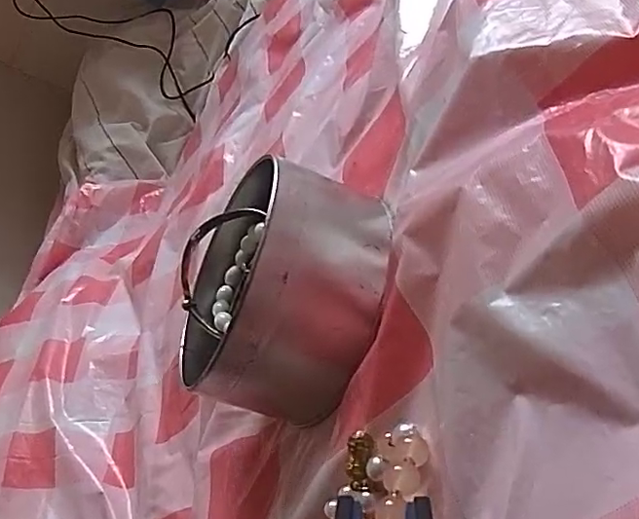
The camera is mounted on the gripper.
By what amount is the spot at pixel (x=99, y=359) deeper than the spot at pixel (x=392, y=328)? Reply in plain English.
37.6 centimetres.
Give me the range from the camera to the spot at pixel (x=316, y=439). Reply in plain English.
Roughly 21.0 centimetres.
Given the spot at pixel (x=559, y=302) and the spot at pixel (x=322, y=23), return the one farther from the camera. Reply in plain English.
Looks like the spot at pixel (x=322, y=23).
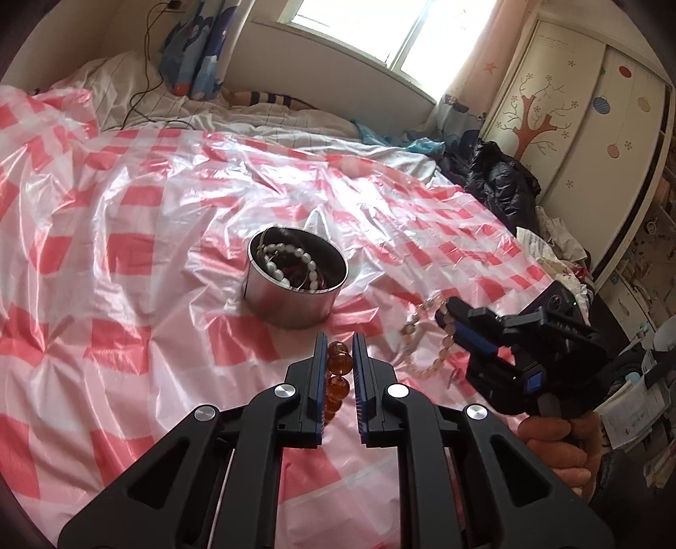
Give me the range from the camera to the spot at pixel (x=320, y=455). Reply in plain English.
Roughly 14.3 centimetres.
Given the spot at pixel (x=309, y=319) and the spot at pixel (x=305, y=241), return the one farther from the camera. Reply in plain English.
Looks like the spot at pixel (x=305, y=241).
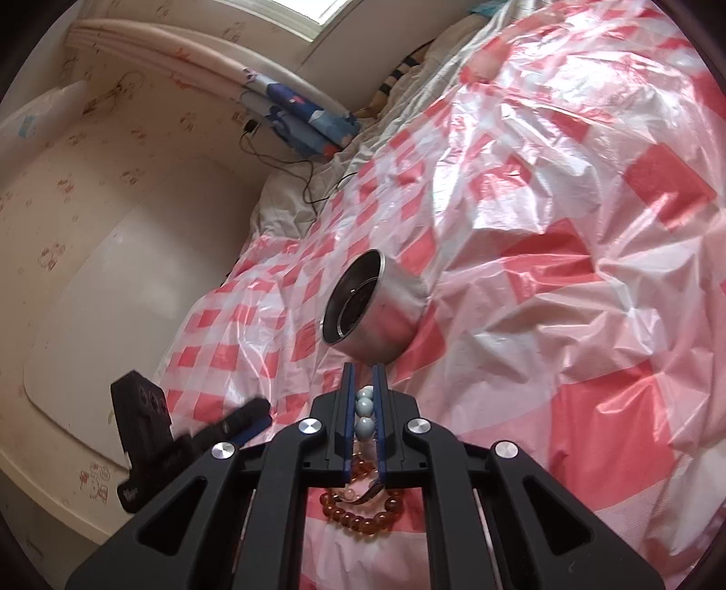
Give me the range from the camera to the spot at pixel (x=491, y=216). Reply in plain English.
Roughly 18.2 centimetres.
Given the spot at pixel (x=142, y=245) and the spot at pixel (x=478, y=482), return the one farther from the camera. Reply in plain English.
Looks like the spot at pixel (x=142, y=245).
